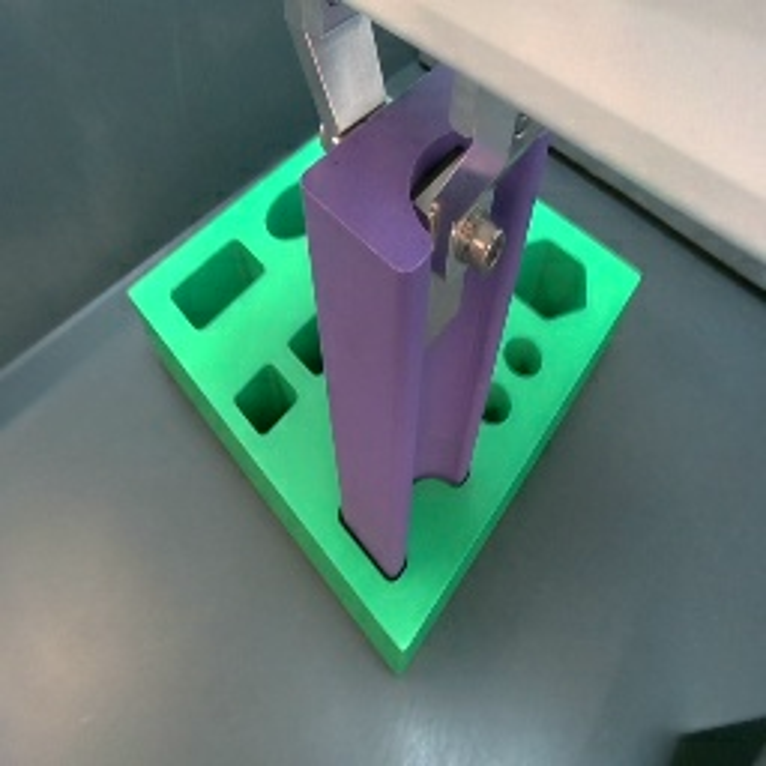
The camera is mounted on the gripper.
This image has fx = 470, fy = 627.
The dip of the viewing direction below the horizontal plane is 56 deg.
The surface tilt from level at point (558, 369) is 0 deg.
